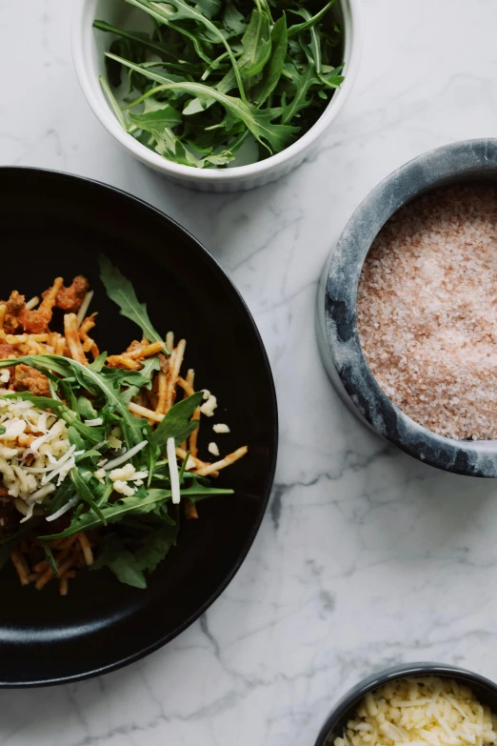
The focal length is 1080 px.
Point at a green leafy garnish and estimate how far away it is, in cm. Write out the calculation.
Position in the image: (127, 298)
Edges: (98, 258), (167, 353)
Span in the image = sqrt((167 - 98)^2 + (353 - 258)^2) = 117 px
Actual span: about 5.4 cm
Distance from the camera = focal length * actual span / span in the image = 1080 * 5.4 / 117 = 49.8 cm
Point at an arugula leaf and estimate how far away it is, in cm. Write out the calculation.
Position in the image: (132, 509)
Edges: (39, 537), (231, 490)
Span in the image = sqrt((231 - 39)^2 + (537 - 490)^2) = 198 px
Actual span: about 8.6 cm
Distance from the camera = focal length * actual span / span in the image = 1080 * 8.6 / 198 = 46.9 cm
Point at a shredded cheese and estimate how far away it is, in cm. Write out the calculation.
Position in the image: (173, 471)
Edges: (170, 437), (176, 504)
Span in the image = sqrt((176 - 170)^2 + (504 - 437)^2) = 67 px
Actual span: about 3.0 cm
Distance from the camera = focal length * actual span / span in the image = 1080 * 3.0 / 67 = 48.4 cm
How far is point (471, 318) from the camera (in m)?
0.470
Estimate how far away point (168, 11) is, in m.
0.452
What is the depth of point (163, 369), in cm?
49.4
